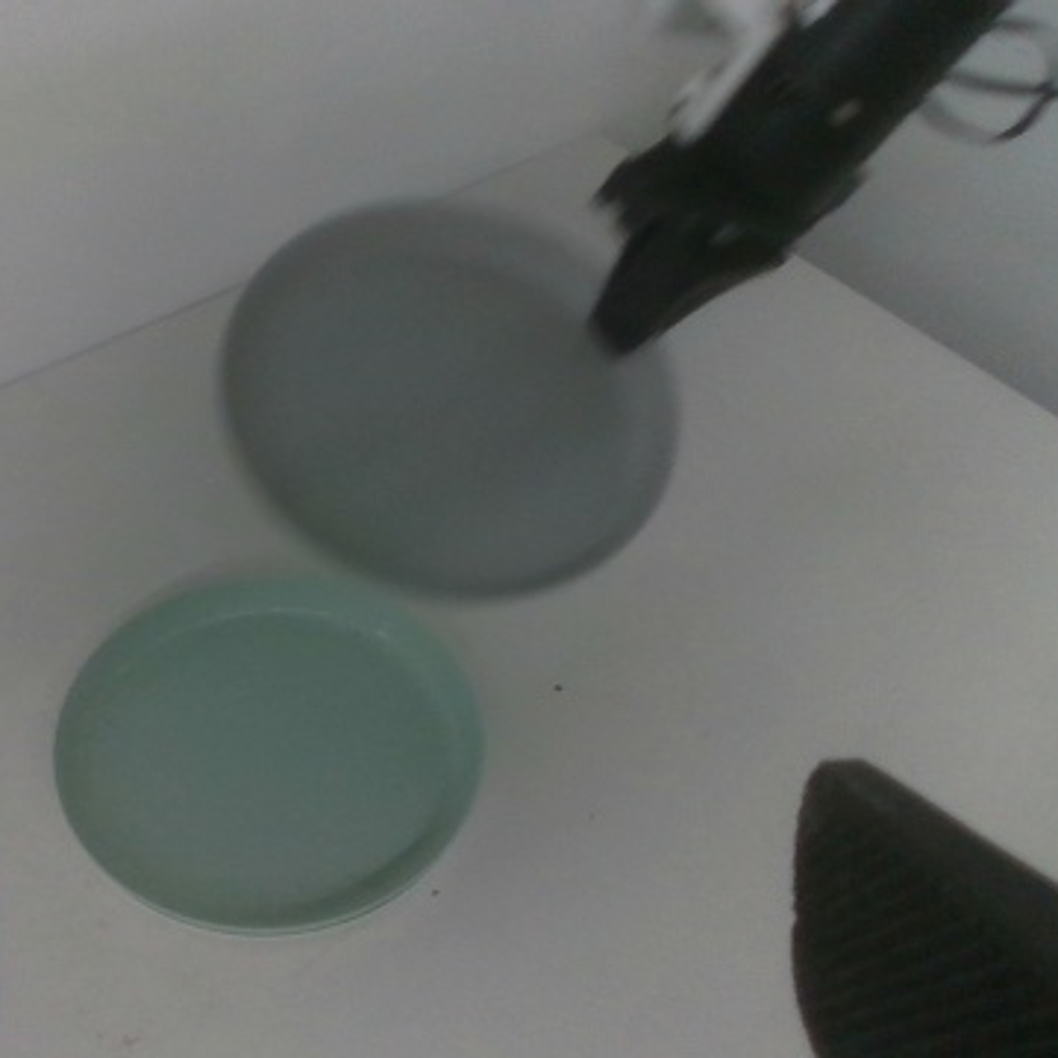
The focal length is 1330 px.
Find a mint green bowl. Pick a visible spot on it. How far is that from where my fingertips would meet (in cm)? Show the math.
Where the fingertips would meet: pixel (403, 855), depth ≈ 11.9 cm
Mint green bowl: pixel (271, 733), depth ≈ 59.4 cm
Ahead = object depth - fingertip depth = 59.4 - 11.9 = 47.5 cm
Right of the fingertips ≈ -4.4 cm
Down from the fingertips ≈ 6.0 cm
Straight-line distance = √(ahead² + right² + down²) = √(47.5² + (-4.4)² + 6.0²) = 48.1 cm
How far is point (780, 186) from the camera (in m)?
0.45
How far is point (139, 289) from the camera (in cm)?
77.5
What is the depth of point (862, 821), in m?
0.10
